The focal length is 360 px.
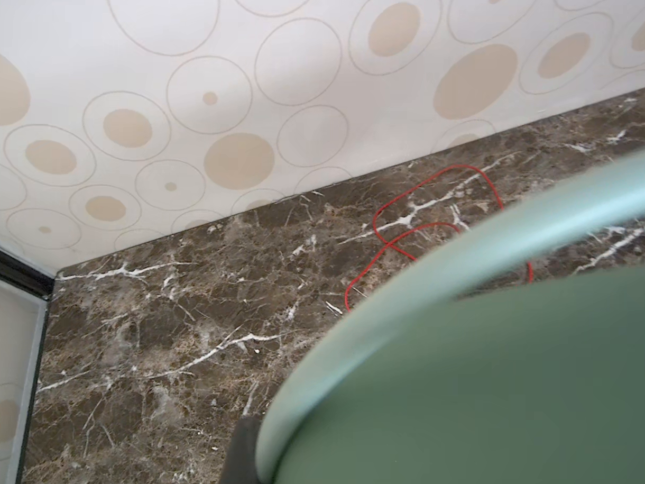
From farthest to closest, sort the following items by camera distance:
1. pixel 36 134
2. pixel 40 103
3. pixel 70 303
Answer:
pixel 70 303 → pixel 36 134 → pixel 40 103

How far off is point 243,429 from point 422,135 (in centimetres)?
54.5

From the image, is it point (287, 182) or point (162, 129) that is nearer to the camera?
point (162, 129)

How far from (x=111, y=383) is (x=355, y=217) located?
1.407ft

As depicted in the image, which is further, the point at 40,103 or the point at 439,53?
the point at 439,53

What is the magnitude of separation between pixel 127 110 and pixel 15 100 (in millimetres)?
116

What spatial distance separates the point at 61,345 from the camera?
1.695 ft

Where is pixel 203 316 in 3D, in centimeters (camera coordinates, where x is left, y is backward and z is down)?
(18.0, -51.1, 10.3)

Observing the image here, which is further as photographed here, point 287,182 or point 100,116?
point 287,182

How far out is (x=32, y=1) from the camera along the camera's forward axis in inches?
11.06

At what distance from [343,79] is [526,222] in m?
0.443

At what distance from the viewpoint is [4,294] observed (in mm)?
534

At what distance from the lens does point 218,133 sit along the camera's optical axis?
459 millimetres

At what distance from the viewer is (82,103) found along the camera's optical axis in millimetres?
370

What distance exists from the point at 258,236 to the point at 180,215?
0.138 m

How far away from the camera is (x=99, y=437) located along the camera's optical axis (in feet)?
1.471

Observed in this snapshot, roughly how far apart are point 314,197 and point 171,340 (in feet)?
0.994

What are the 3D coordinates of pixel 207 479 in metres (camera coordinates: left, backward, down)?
(0.141, -0.416, 0.268)

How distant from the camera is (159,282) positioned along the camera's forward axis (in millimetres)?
546

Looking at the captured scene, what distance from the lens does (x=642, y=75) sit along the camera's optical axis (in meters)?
0.576

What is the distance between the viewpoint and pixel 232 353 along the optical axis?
482 mm

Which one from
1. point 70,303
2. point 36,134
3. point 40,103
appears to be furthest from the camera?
point 70,303

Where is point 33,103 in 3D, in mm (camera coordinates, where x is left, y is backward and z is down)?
(326, -353, -146)
